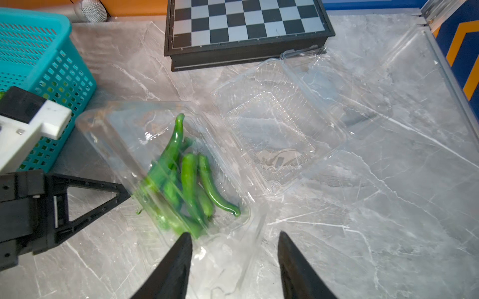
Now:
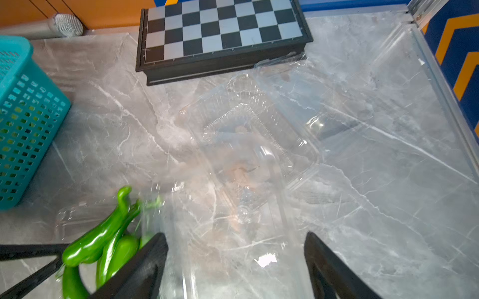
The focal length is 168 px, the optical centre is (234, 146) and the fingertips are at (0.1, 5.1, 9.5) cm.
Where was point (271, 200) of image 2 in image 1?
[294, 181]
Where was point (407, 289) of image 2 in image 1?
[424, 267]
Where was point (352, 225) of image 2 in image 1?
[371, 207]
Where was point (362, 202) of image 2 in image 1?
[381, 187]
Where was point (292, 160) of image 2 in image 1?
[313, 146]
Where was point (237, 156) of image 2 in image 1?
[261, 140]
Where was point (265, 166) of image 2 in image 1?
[288, 150]
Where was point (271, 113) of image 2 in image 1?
[294, 101]
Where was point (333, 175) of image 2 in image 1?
[353, 161]
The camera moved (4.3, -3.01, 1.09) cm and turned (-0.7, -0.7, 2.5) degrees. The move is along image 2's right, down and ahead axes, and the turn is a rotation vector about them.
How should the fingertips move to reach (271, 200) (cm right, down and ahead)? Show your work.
Same point in image 1: (294, 181)
Lens distortion: small
Corrected for the turn = (294, 181) rotated by (0.7, 0.7, -2.5) degrees = (298, 176)
Disparity in x = 298 - 271 = 27 px
Pixels from centre = 298 - 234 = 64 px
Depth = (focal length * move right - pixels from centre * move ahead) / disparity = (168 * 4.3 - 64 * 1.09) / 27 = (722.4 - 69.76) / 27 = 652.64 / 27 = 24.2 cm
Right of the camera ~ 5.3 cm
Down from the camera ~ 7.2 cm
Offset = (right, down, depth) - fingertips = (5.3, 7.2, 24.2) - (0.1, 5.1, 9.5) = (5.2, 2.1, 14.7) cm
Would the fingertips close on that exact spot? no
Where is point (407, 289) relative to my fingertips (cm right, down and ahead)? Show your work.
Same point in image 1: (424, 267)
Lens distortion: small
Corrected for the turn = (424, 267) rotated by (0.7, 0.7, -2.5) degrees = (432, 257)
Disparity in y = 257 - 289 = -32 px
Pixels from centre = 257 - 146 = 111 px
Depth = (focal length * move down - pixels from centre * move ahead) / disparity = (168 * (-3.01) - 111 * 1.09) / (-32) = (-505.68 - 120.99) / (-32) = -626.67 / (-32) = 19.6 cm
Right of the camera ~ 20.2 cm
Down from the camera ~ 15.7 cm
Offset = (right, down, depth) - fingertips = (20.2, 15.7, 19.6) - (0.1, 5.1, 9.5) = (20.1, 10.6, 10.1) cm
Would the fingertips close on that exact spot? no
